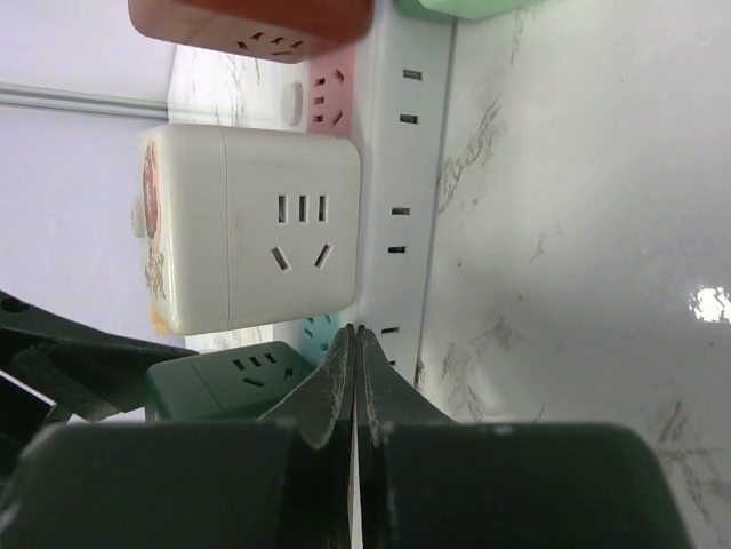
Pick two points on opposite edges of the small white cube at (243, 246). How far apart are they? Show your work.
Real span: about 5.7 cm
Edge pixels: (240, 328), (249, 129)
Span in pixels = sqrt((249 - 240)^2 + (328 - 129)^2) = 199 px
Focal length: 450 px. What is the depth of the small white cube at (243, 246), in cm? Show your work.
Depth = focal length * real span / span in pixels = 450 * 5.7 / 199 = 12.9 cm
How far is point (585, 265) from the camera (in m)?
0.107
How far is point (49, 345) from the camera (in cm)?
17.4
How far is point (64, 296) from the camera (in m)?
0.788
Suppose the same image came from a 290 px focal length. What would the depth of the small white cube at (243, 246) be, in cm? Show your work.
Depth = focal length * real span / span in pixels = 290 * 5.7 / 199 = 8.3 cm
